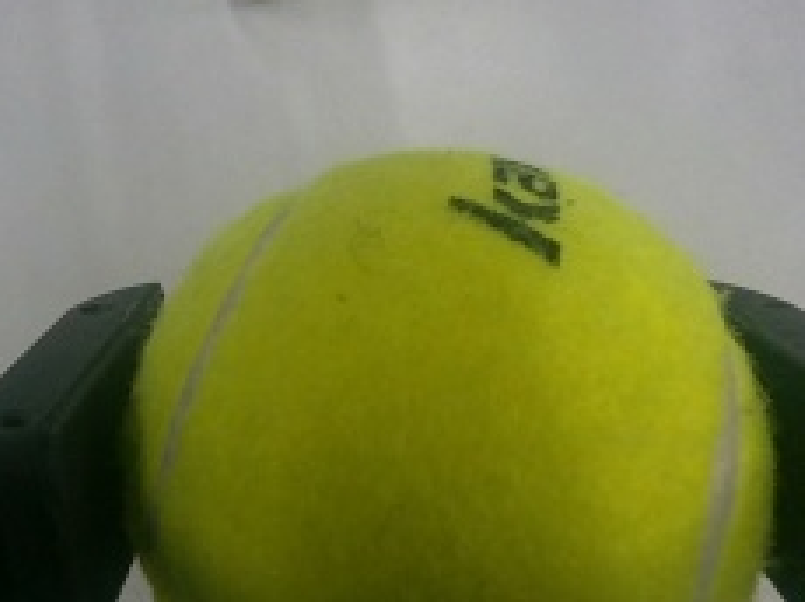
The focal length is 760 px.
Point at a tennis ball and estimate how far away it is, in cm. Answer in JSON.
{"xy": [449, 502], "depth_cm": 6.2}
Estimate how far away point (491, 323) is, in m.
0.065
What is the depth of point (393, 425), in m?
0.063
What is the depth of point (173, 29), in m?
0.143
